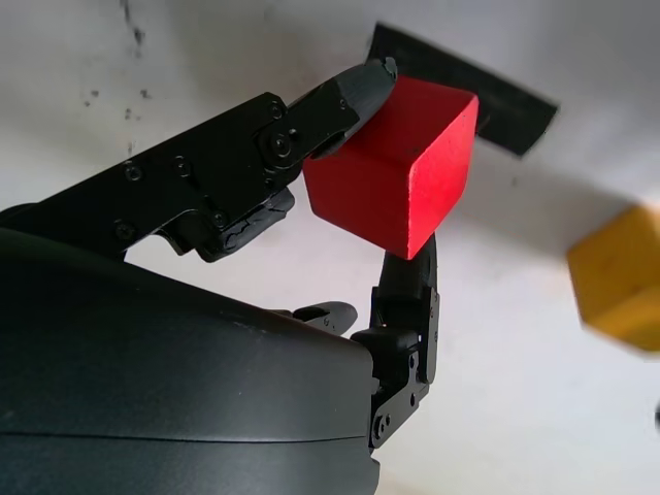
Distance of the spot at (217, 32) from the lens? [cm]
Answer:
18.1 cm.
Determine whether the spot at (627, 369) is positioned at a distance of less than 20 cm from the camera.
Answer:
No.
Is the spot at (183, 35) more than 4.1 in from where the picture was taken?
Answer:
Yes.
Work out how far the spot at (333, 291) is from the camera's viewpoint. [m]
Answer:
0.294 m.
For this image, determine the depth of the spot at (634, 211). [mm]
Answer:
196 mm.
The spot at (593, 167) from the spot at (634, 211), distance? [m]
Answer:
0.034 m.
